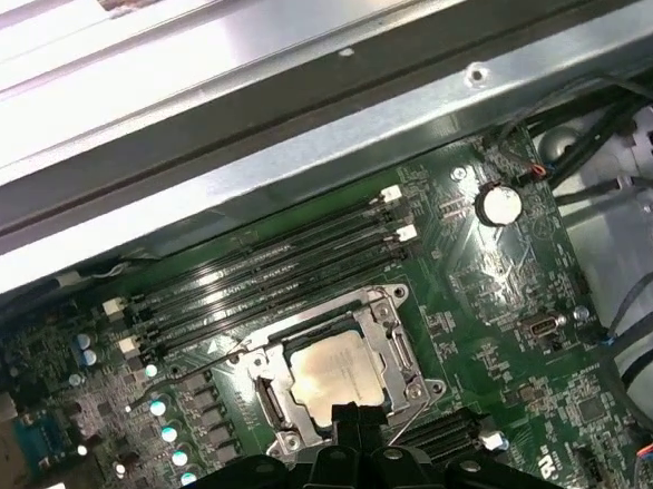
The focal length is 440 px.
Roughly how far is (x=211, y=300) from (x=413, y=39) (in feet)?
0.601

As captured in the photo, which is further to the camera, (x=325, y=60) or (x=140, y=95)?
(x=140, y=95)

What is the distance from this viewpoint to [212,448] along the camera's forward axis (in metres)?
0.237

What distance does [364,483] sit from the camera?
10.6 centimetres

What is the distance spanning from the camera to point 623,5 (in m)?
0.086

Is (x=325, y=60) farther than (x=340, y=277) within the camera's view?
No

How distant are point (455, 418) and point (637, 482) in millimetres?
113

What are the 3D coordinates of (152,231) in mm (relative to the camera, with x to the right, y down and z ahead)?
(-34, -3, 86)

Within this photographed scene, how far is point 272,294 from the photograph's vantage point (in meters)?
0.235

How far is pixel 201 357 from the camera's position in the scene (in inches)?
9.32

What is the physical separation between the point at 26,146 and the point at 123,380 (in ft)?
0.485

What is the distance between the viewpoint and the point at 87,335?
0.228 metres

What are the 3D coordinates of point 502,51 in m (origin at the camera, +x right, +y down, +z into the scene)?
(0.034, -0.038, 0.086)

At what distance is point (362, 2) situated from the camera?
26.1 centimetres

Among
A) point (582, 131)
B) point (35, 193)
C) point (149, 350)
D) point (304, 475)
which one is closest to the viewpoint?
point (35, 193)

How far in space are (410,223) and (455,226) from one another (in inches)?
1.11

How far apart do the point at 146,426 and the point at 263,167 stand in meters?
0.208

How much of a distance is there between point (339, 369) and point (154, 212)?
0.544 feet

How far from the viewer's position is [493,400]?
239mm

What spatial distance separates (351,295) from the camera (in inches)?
9.26

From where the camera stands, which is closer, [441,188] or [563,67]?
[563,67]

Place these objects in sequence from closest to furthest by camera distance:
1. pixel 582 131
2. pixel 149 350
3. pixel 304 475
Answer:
pixel 304 475 → pixel 149 350 → pixel 582 131

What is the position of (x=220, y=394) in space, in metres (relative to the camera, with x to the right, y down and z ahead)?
(-0.058, 0.082, 0.237)
